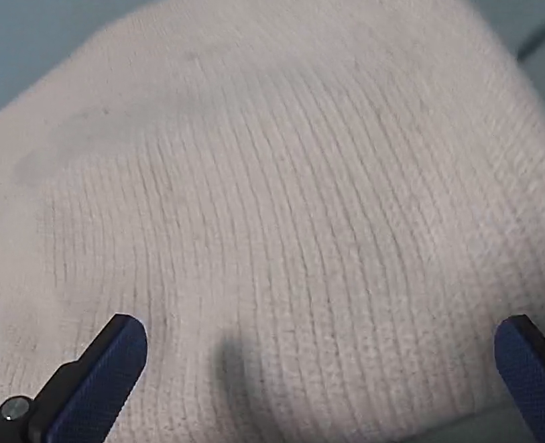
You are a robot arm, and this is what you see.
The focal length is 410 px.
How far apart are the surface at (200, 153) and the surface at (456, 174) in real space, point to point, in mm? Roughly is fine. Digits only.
115
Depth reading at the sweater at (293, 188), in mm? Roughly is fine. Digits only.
167
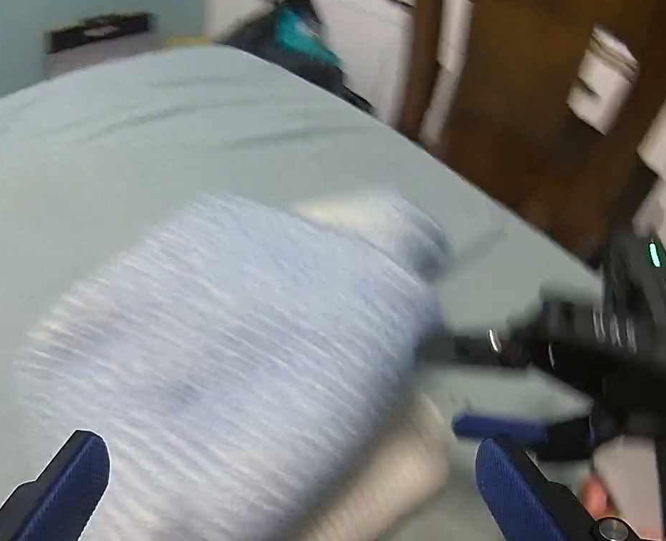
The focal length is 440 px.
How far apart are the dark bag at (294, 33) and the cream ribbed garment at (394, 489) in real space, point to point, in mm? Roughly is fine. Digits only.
1515
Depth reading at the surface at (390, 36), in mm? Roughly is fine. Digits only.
1282
